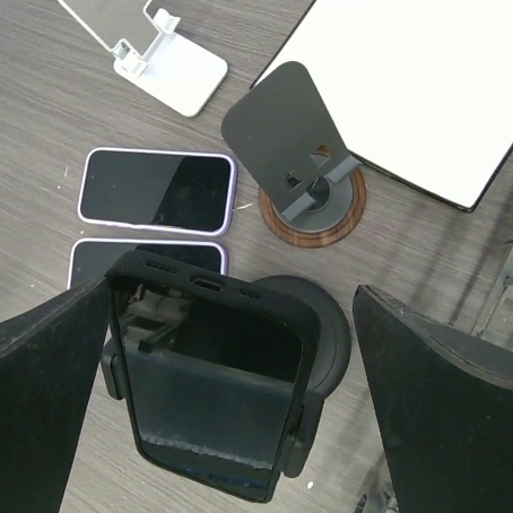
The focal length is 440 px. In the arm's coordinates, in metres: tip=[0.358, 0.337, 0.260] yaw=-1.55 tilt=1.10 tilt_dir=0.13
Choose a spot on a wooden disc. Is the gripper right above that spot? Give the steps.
Wooden disc: pixel (307, 241)
Where the gripper would land: (229, 294)
Offset right in the image ≈ 0.013 m
Offset up in the image ≈ 0.067 m
Image right, in the arm's axes = (cos(yaw), sin(yaw)) = (cos(-1.55), sin(-1.55)) = (0.021, -1.000)
Image up, in the arm's axes = (-sin(yaw), cos(yaw)) = (1.000, 0.021)
Move = offset right * image right + offset up * image up = 0.013 * (0.021, -1.000) + 0.067 * (1.000, 0.021) = (0.067, -0.012) m
New position = tip + move = (0.358, 0.337) + (0.067, -0.012) = (0.425, 0.325) m
Distance to move = sqrt(0.067^2 + (-0.012)^2) = 0.068 m
Lined up (within 0.02 m)? 0.068 >= 0.02, so no
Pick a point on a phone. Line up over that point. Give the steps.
Phone: pixel (172, 191)
Where the gripper would land: (229, 294)
Offset right in the image ≈ -0.108 m
Offset up in the image ≈ 0.117 m
Image right, in the arm's axes = (cos(yaw), sin(yaw)) = (cos(-1.55), sin(-1.55)) = (0.021, -1.000)
Image up, in the arm's axes = (-sin(yaw), cos(yaw)) = (1.000, 0.021)
Move = offset right * image right + offset up * image up = -0.108 * (0.021, -1.000) + 0.117 * (1.000, 0.021) = (0.115, 0.110) m
New position = tip + move = (0.358, 0.337) + (0.115, 0.110) = (0.473, 0.447) m
Distance to move = sqrt(0.115^2 + 0.110^2) = 0.159 m
Lined up already (within 0.02 m)? 0.159 >= 0.02, so no
